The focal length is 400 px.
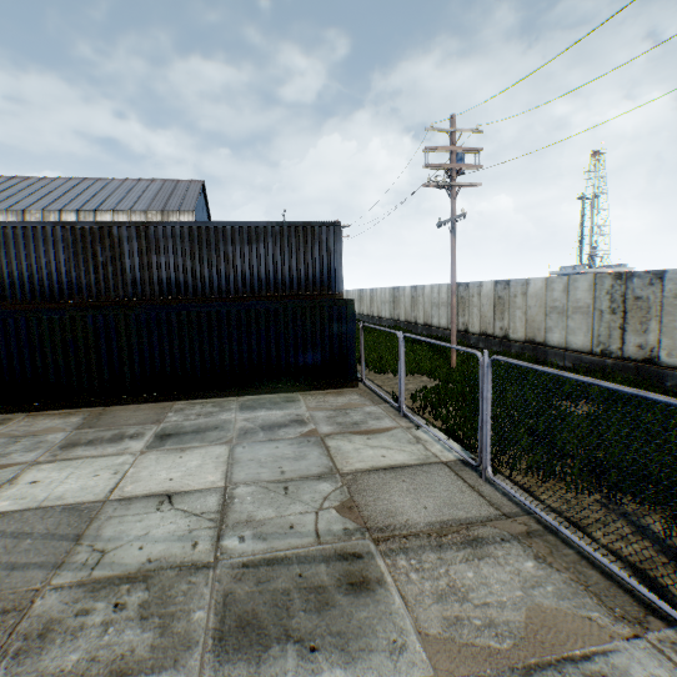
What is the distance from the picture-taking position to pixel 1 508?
242 inches

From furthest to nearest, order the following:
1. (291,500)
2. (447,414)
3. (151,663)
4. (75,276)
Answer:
1. (75,276)
2. (447,414)
3. (291,500)
4. (151,663)

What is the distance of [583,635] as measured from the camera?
149 inches

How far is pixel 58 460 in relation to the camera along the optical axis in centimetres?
803

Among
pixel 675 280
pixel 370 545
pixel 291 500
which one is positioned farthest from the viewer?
pixel 675 280

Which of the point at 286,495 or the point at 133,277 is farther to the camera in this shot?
the point at 133,277

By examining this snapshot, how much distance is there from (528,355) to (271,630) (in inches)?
661

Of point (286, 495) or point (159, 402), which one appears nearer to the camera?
point (286, 495)

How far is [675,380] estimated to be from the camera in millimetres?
12146

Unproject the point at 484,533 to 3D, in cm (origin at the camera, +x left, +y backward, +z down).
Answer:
(-192, -534, 260)

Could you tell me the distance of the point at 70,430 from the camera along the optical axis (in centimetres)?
989

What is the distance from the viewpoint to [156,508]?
6.09 m

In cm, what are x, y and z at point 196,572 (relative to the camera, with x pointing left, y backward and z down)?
(168, -466, 278)

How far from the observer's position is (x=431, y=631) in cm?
382

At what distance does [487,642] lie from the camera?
3.70 m

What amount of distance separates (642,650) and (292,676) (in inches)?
122

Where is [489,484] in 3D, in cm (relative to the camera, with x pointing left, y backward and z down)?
(-249, -671, 243)

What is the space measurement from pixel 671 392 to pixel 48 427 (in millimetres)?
17924

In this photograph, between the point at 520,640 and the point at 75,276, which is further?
the point at 75,276

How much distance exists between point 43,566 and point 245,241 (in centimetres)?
1190

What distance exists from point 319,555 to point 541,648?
245cm

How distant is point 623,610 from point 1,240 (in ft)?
58.6

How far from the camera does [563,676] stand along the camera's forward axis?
3.37 metres
